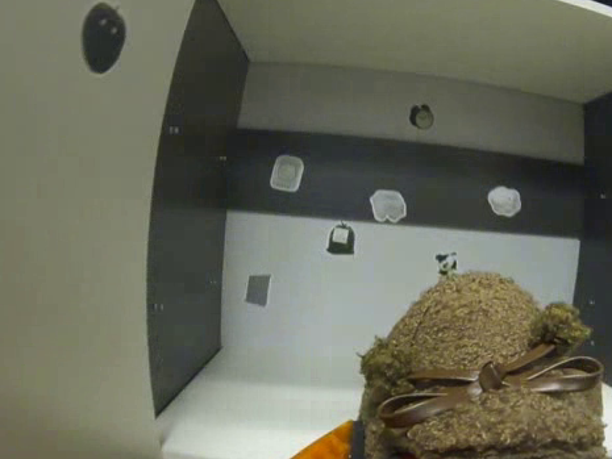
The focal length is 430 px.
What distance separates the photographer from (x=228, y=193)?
1.731 ft

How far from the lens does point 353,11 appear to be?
36.7 cm

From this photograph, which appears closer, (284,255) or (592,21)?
(592,21)

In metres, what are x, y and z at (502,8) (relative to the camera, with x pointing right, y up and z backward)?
(0.171, 0.236, -0.308)

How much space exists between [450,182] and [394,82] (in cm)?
16.7

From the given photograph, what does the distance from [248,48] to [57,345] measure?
0.45m

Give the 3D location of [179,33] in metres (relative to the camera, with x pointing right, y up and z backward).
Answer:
(-0.092, 0.152, -0.253)

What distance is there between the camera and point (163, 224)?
1.077 feet

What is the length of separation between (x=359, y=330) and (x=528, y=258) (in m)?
0.25

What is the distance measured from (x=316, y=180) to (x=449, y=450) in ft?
1.47

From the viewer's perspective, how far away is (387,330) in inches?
20.66

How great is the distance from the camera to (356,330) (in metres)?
0.53

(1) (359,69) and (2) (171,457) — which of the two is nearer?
(2) (171,457)

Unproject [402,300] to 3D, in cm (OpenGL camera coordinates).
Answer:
(12.2, -10.4, -52.2)

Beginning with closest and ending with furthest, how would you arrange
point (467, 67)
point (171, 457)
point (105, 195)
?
point (105, 195)
point (171, 457)
point (467, 67)

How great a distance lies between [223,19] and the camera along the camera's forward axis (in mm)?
389

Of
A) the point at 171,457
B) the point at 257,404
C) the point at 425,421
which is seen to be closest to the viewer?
the point at 425,421

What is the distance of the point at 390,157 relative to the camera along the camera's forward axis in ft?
1.69

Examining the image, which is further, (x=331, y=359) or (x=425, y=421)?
(x=331, y=359)

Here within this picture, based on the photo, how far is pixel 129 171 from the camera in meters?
0.23

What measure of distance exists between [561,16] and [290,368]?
1.743 ft

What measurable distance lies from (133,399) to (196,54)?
0.32 m

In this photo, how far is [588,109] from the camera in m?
0.48
